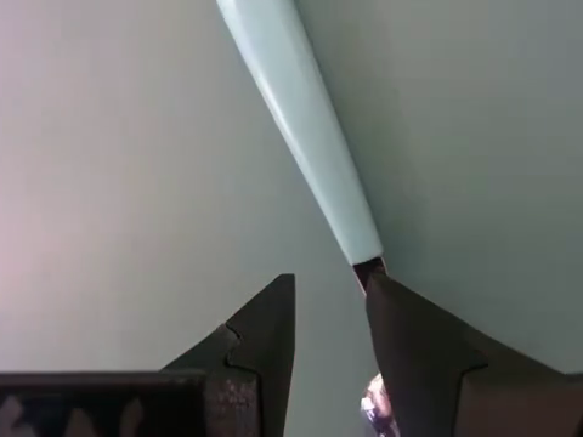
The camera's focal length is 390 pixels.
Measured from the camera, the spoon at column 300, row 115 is 10.0 centimeters away.
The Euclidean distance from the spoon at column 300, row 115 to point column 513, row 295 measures 6.9 centimeters.
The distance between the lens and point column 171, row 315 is 13.2 centimeters.
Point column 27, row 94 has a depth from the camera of 14.0 centimeters.
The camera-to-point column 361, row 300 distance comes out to 10.9 centimeters.
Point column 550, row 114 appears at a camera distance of 8.7 centimeters.
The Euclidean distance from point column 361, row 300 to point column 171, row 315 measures 6.5 centimeters.
